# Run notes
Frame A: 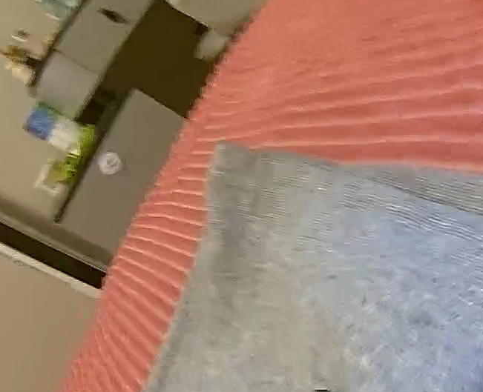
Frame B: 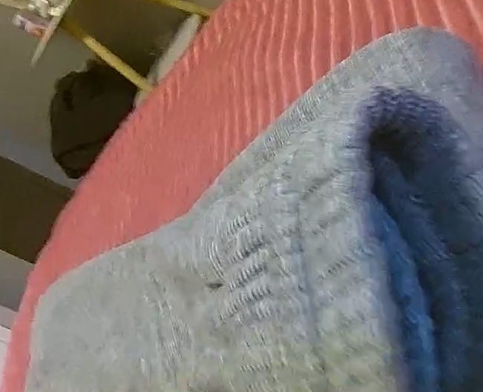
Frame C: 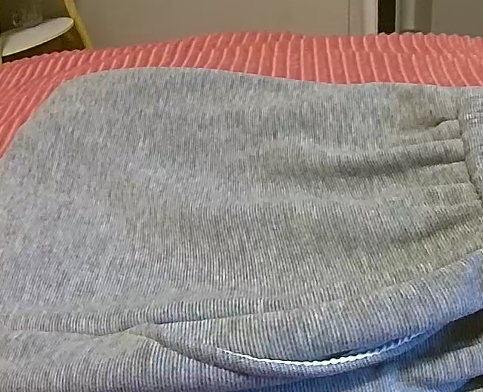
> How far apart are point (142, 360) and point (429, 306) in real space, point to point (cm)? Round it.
10
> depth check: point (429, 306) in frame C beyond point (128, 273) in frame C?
No
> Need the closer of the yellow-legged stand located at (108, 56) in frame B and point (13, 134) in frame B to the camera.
yellow-legged stand located at (108, 56) in frame B
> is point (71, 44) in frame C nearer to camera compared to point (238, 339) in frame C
No
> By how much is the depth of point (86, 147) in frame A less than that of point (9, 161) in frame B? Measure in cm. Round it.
99
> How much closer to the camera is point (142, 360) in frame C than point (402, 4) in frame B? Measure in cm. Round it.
9
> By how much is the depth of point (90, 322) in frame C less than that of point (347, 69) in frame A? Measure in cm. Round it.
11
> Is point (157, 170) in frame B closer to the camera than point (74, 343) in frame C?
No
